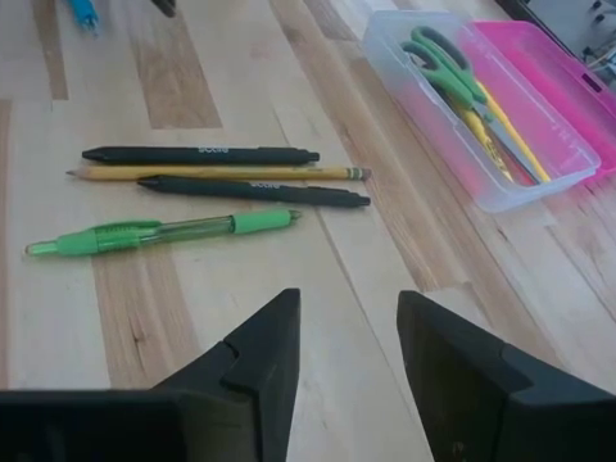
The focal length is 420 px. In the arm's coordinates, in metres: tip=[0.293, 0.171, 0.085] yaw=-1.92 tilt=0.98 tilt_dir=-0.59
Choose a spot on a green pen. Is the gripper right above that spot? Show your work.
Green pen: pixel (126, 235)
Where the gripper would land: (255, 394)
Error right in the picture ≈ -0.073 m
Error up in the picture ≈ 0.069 m
Picture right, in the arm's axes = (cos(yaw), sin(yaw)) = (cos(-1.92), sin(-1.92)) = (-0.342, -0.940)
Picture up, in the arm's axes = (-sin(yaw), cos(yaw)) = (0.940, -0.342)
Move = error right · picture right + error up · picture up = -0.073 · (-0.342, -0.940) + 0.069 · (0.940, -0.342) = (0.090, 0.045) m
Goal = tip + move = (0.293, 0.171) + (0.090, 0.045) = (0.383, 0.216) m
Distance to move = √(0.090² + 0.045²) = 0.101 m
Lined up (within 0.02 m)? 0.101 ≥ 0.02, so no
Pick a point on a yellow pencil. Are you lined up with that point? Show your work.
Yellow pencil: pixel (93, 172)
Where the gripper would land: (255, 394)
Error right in the picture ≈ -0.100 m
Error up in the picture ≈ 0.108 m
Picture right, in the arm's axes = (cos(yaw), sin(yaw)) = (cos(-1.92), sin(-1.92)) = (-0.342, -0.940)
Picture up, in the arm's axes = (-sin(yaw), cos(yaw)) = (0.940, -0.342)
Move = error right · picture right + error up · picture up = -0.100 · (-0.342, -0.940) + 0.108 · (0.940, -0.342) = (0.136, 0.057) m
Goal = tip + move = (0.293, 0.171) + (0.136, 0.057) = (0.429, 0.228) m
Distance to move = √(0.136² + 0.057²) = 0.147 m
Lined up (within 0.02 m)? 0.147 ≥ 0.02, so no
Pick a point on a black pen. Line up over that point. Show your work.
Black pen: pixel (163, 184)
Where the gripper would land: (255, 394)
Error right in the picture ≈ -0.063 m
Error up in the picture ≈ 0.108 m
Picture right, in the arm's axes = (cos(yaw), sin(yaw)) = (cos(-1.92), sin(-1.92)) = (-0.342, -0.940)
Picture up, in the arm's axes = (-sin(yaw), cos(yaw)) = (0.940, -0.342)
Move = error right · picture right + error up · picture up = -0.063 · (-0.342, -0.940) + 0.108 · (0.940, -0.342) = (0.123, 0.022) m
Goal = tip + move = (0.293, 0.171) + (0.123, 0.022) = (0.416, 0.193) m
Distance to move = √(0.123² + 0.022²) = 0.125 m
Lined up already (within 0.02 m)? 0.125 ≥ 0.02, so no
